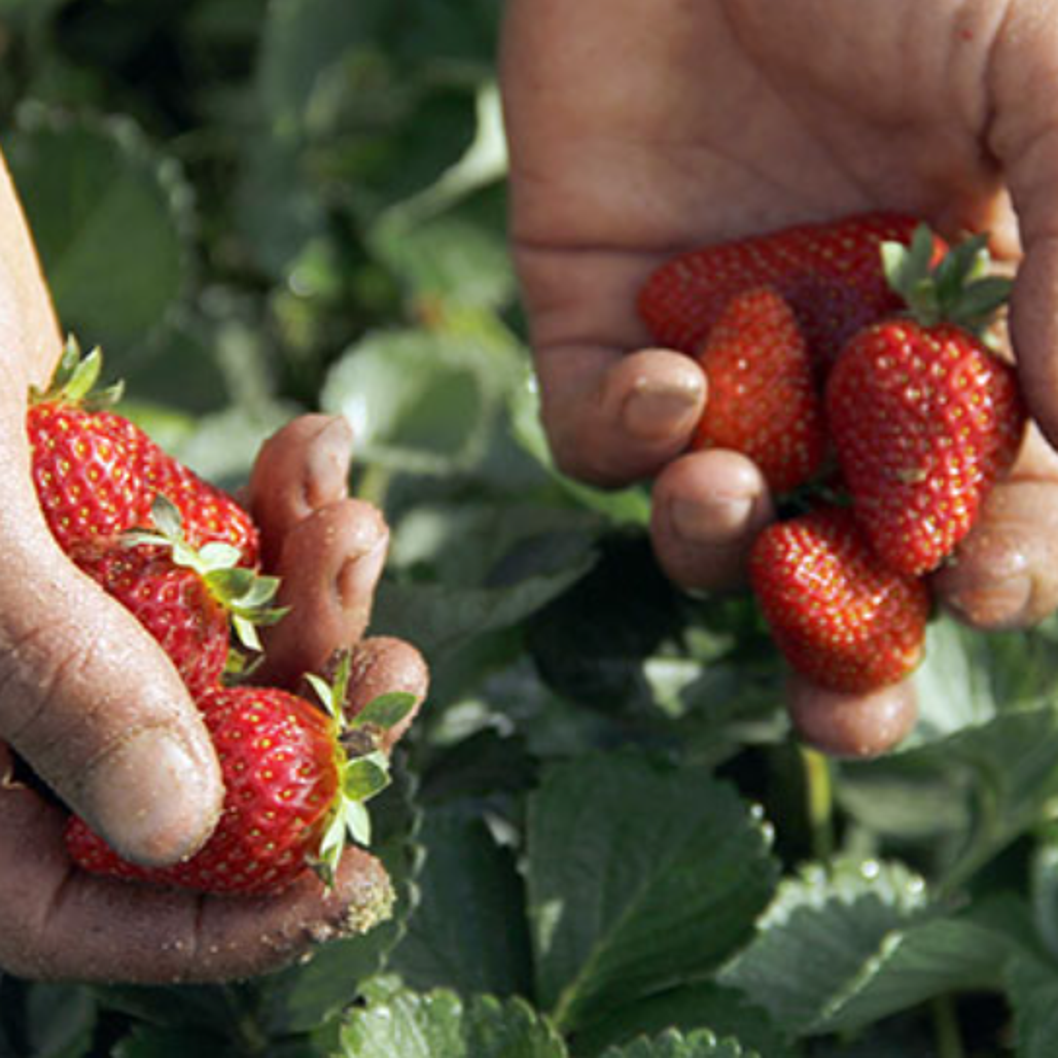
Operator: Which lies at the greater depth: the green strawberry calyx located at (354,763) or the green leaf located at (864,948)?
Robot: green leaf
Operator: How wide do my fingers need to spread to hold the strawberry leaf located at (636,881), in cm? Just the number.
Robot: 4.6
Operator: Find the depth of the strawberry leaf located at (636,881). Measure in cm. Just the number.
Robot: 42.9
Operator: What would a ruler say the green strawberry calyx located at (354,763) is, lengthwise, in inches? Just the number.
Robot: 1.2
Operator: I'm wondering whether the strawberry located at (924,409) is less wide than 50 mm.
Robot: Yes.
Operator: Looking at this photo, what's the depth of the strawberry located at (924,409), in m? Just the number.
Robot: 0.405
